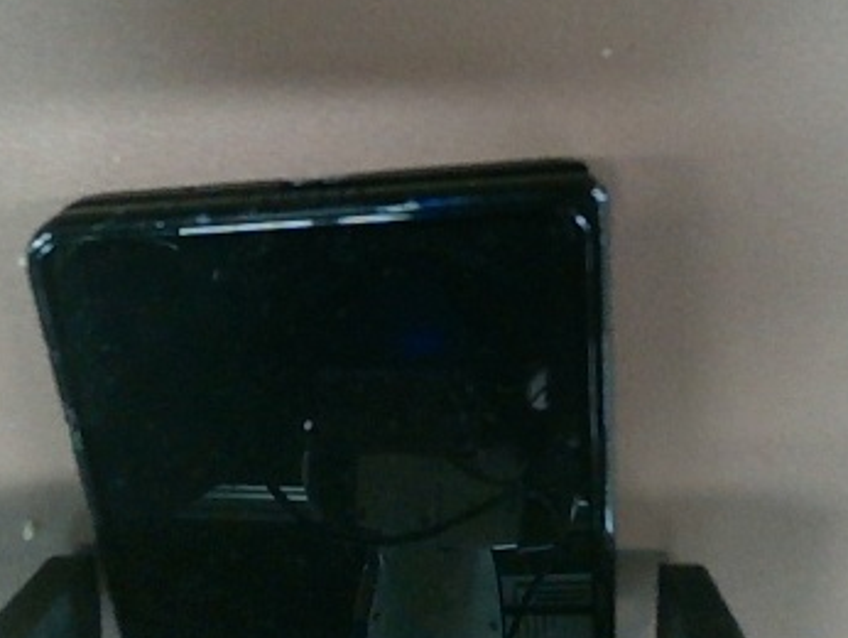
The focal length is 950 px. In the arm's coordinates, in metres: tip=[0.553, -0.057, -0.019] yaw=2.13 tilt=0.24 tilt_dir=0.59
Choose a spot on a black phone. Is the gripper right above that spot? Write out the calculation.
Black phone: pixel (332, 384)
Spot straight below the gripper: (387, 585)
Error right in the picture ≈ -0.004 m
Error up in the picture ≈ 0.054 m
Picture right, in the arm's axes = (cos(yaw), sin(yaw)) = (cos(2.13), sin(2.13)) = (-0.531, 0.848)
Picture up, in the arm's axes = (-sin(yaw), cos(yaw)) = (-0.848, -0.531)
Move = error right × picture right + error up × picture up = -0.004 × (-0.531, 0.848) + 0.054 × (-0.848, -0.531) = (-0.044, -0.032) m
Goal = tip + move = (0.553, -0.057) + (-0.044, -0.032) = (0.509, -0.089) m
Length of the move = √((-0.044)² + (-0.032)²) = 0.054 m
Lined up (within 0.02 m)? 0.054 ≥ 0.02, so no
